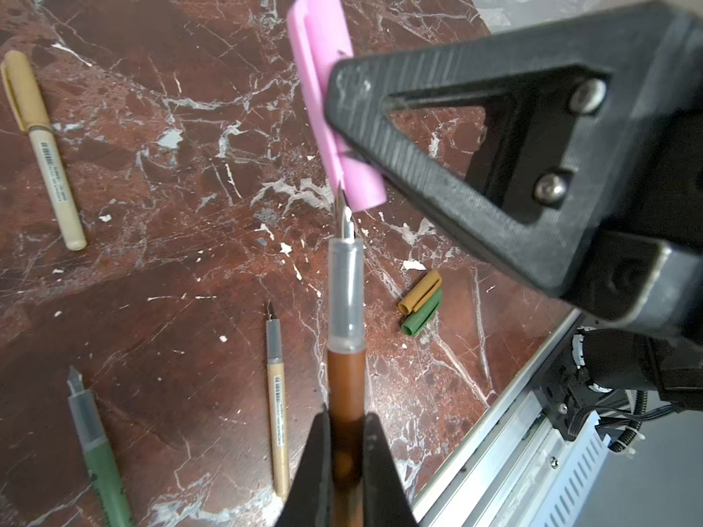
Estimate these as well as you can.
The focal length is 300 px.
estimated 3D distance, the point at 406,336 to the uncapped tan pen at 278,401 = 12.6 cm
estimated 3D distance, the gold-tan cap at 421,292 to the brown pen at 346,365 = 21.2 cm
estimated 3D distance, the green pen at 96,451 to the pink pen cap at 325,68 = 21.8 cm
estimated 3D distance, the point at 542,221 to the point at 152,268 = 23.4 cm
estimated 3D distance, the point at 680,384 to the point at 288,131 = 40.6 cm
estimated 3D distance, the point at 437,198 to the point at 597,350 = 36.5 cm
